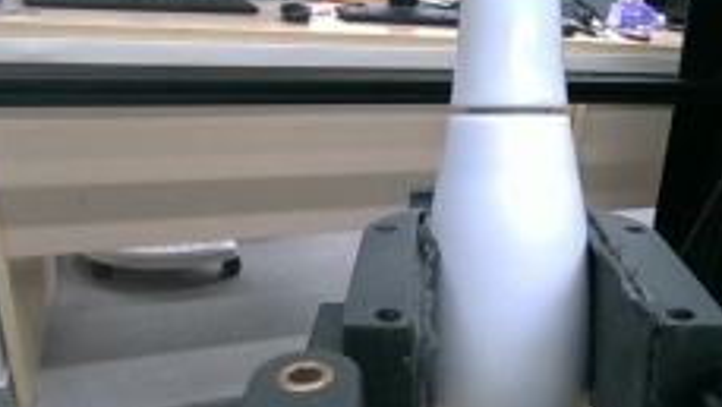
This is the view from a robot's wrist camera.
Give an estimate of the distance between the surface at [294, 184] and the white electric toothbrush at pixel [506, 263]. Reply in plain English.
Answer:
As the crow flies, the surface at [294, 184] to the white electric toothbrush at pixel [506, 263] is 129.3 cm.
Please tell me whether the surface at [294, 184] or the surface at [487, 67] is farther from the camera. Reply in plain English.
Answer:
When the surface at [294, 184] and the surface at [487, 67] are compared by camera distance, the farther is the surface at [294, 184].
So which is further, the surface at [93, 175] or the surface at [543, 64]? Reply in plain English.
Answer:
Comparing how far the surface at [93, 175] and the surface at [543, 64] are from the camera, the farther is the surface at [93, 175].
